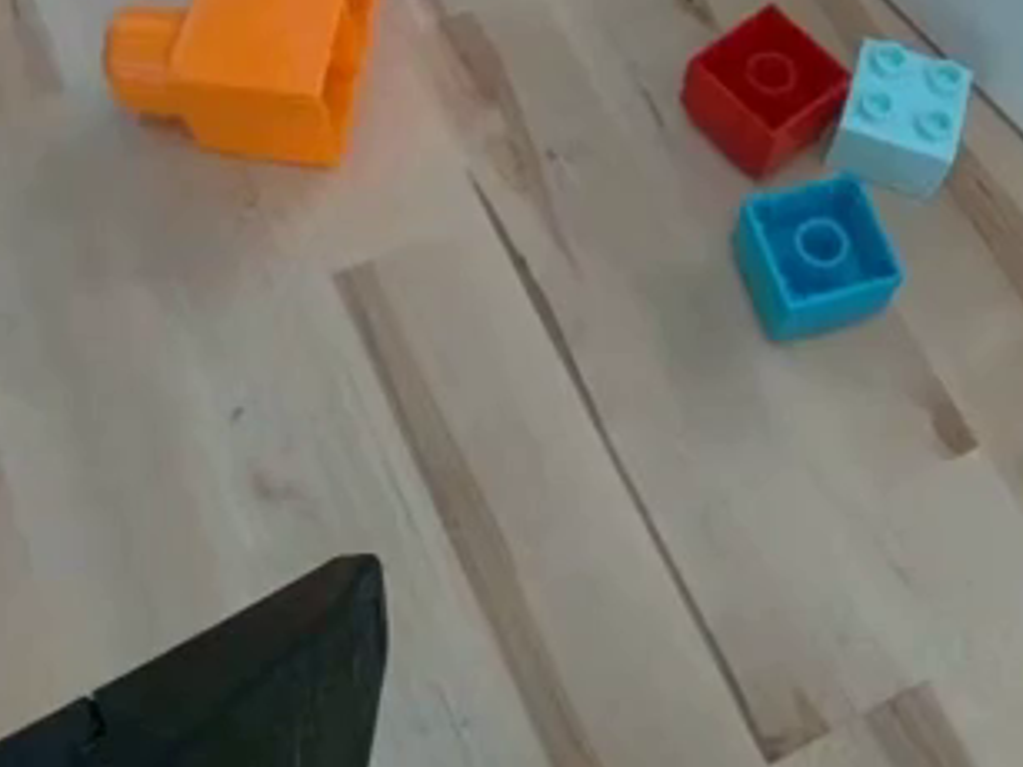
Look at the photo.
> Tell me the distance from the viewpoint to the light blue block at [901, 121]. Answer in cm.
Maybe 28.7cm.
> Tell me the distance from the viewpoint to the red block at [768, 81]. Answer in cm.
Maybe 29.1cm.
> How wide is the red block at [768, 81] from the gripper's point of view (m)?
Close to 0.037m.
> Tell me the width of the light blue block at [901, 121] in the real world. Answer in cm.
Roughly 3.0cm.
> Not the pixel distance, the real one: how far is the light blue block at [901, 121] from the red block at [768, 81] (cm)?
approx 3.7cm
